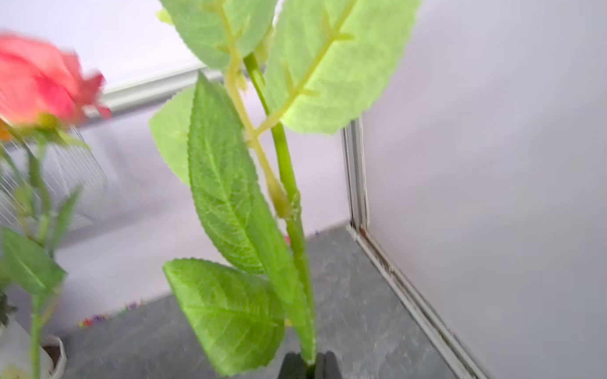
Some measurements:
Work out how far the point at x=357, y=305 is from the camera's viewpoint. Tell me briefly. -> Somewhere near 54.4 cm.
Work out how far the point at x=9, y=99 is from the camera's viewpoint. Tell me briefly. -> Somewhere near 18.8 cm.
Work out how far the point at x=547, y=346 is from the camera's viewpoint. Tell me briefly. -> Somewhere near 30.3 cm.
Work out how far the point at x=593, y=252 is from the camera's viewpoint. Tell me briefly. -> Somewhere near 24.9 cm.
